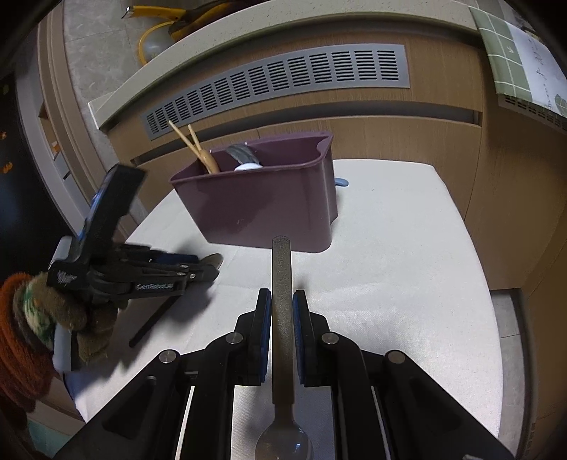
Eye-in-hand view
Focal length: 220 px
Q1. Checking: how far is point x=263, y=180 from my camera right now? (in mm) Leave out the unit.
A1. 187

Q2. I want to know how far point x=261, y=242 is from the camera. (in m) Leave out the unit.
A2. 0.253

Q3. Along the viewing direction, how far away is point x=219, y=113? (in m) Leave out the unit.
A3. 0.376

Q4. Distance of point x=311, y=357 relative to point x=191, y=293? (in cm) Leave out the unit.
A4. 20.1

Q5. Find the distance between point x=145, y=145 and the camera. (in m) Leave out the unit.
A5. 0.472

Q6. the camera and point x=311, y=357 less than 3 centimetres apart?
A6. no

